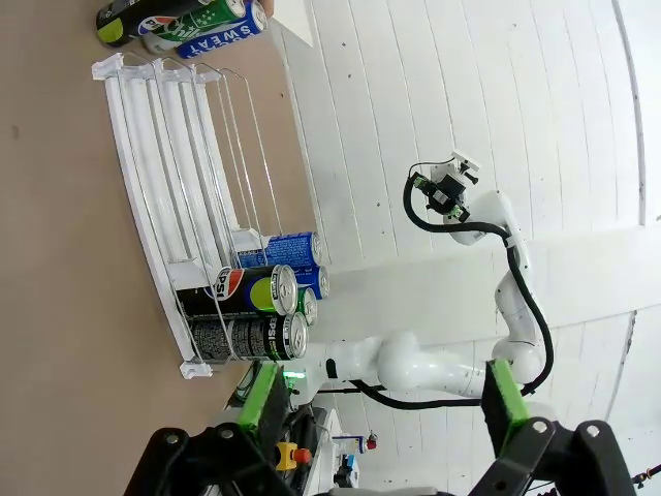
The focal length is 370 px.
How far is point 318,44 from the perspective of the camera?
1.701 m

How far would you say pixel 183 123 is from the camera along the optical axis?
46.5 centimetres

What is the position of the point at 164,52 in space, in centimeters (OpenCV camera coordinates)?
(-22.6, -27.3, 43.2)

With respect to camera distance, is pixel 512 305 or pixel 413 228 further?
pixel 413 228

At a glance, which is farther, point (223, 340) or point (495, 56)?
point (495, 56)

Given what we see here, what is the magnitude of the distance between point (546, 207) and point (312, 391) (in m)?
1.495

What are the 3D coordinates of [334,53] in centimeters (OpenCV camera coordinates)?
(2.7, -98.7, 170.1)

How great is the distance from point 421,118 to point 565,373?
1.763 m

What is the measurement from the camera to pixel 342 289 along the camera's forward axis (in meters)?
2.042

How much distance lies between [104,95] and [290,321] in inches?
12.72

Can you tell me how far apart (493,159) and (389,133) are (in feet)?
1.750

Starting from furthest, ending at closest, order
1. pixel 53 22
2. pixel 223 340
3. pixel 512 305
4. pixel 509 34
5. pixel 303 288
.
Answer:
1. pixel 509 34
2. pixel 512 305
3. pixel 303 288
4. pixel 223 340
5. pixel 53 22

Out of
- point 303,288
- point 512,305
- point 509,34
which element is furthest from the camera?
point 509,34

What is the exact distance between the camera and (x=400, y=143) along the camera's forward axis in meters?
1.779

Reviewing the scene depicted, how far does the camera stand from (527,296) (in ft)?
2.680

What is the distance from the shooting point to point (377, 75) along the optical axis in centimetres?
169.8

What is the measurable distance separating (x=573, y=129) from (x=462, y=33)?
29.34 inches

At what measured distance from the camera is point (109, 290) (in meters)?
0.325

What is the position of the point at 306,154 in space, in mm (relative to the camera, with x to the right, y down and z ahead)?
(-117, -498, 1903)

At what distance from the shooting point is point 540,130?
1602 millimetres

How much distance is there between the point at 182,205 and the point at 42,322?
245 mm

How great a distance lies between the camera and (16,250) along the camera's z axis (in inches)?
8.76

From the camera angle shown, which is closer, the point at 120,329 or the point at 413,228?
the point at 120,329
